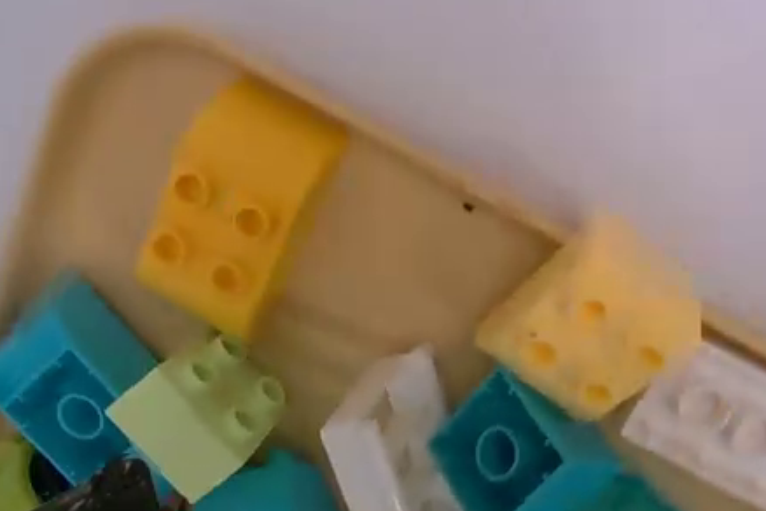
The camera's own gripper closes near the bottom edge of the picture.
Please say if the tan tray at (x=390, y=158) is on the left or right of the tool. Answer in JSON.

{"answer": "left"}

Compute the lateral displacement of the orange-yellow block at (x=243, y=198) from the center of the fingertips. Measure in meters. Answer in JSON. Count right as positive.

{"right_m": -0.057}

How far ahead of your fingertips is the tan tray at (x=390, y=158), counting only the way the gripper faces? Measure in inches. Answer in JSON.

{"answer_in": 3.8}

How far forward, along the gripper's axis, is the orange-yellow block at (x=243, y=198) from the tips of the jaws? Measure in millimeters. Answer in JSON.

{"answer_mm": 80}

